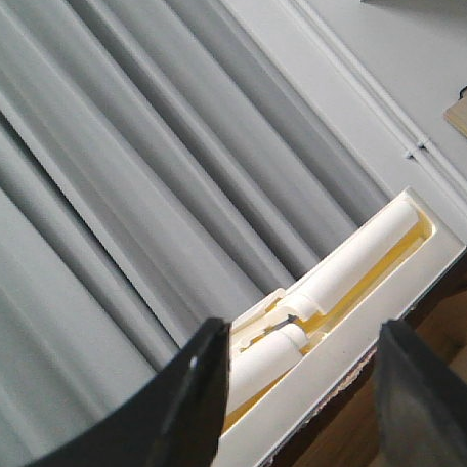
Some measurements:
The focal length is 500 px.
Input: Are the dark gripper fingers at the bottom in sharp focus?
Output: No, the dark gripper fingers are blurry.
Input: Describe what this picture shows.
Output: A tilted view shows a white and cream object with yellow parts in front of grey curtain-like folds, with dark, blurry gripper fingers at the bottom.
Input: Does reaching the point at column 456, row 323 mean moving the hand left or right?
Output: right
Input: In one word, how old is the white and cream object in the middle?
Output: Unknown
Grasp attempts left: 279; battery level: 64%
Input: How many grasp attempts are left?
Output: There are 279 grasp attempts left.
